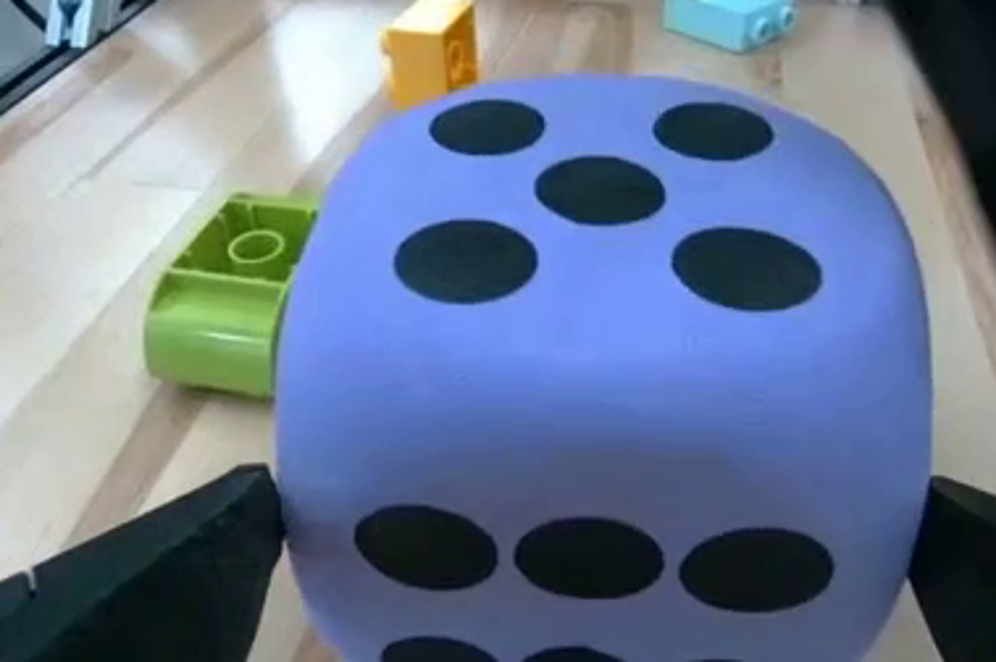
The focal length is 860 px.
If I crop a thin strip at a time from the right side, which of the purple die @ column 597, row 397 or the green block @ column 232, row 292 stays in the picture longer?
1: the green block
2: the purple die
1

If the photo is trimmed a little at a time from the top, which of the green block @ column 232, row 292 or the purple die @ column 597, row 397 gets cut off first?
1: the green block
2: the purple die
1

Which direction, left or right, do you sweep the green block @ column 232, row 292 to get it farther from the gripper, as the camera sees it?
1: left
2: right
1

